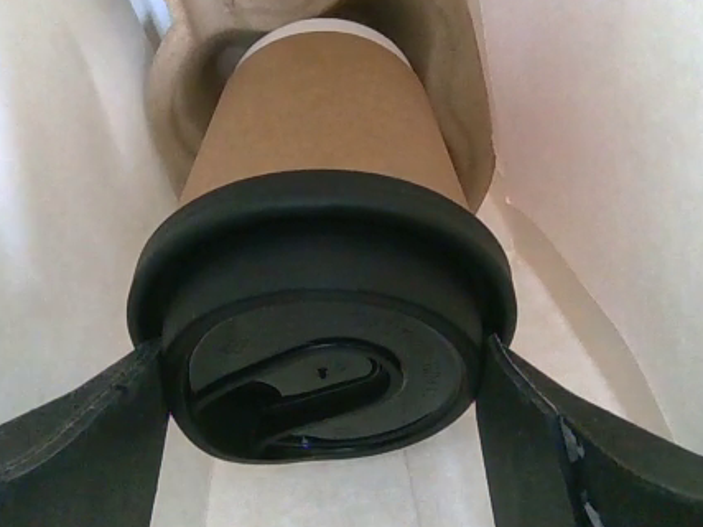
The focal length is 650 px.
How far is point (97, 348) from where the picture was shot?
0.26 m

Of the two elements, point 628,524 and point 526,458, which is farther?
point 526,458

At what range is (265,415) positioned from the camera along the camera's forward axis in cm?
15.0

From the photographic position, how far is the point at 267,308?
125 mm

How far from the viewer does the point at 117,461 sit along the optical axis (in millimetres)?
108

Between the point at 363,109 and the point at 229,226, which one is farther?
the point at 363,109

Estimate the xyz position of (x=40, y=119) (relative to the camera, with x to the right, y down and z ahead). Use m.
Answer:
(-0.105, -0.049, 0.214)

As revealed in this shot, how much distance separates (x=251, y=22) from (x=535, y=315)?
0.669 feet

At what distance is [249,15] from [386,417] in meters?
0.14

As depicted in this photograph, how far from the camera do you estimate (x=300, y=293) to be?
123 millimetres

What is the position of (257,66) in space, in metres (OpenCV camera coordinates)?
(-0.029, -0.060, 0.196)

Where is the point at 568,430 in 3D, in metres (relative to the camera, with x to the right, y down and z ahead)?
(0.032, 0.024, 0.094)

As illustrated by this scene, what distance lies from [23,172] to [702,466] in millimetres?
218

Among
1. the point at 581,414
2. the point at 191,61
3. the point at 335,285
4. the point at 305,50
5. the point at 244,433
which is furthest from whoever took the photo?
the point at 191,61

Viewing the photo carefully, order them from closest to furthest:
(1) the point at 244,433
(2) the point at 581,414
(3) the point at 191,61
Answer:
(2) the point at 581,414 → (1) the point at 244,433 → (3) the point at 191,61

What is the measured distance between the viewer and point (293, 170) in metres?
0.14

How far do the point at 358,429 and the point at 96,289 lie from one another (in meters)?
0.14

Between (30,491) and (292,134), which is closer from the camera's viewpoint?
(30,491)

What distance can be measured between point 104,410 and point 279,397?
2.10 inches

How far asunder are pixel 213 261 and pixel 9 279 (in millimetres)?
141

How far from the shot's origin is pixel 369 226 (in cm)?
13.3

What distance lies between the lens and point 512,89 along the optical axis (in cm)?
27.7

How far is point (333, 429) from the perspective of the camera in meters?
0.15
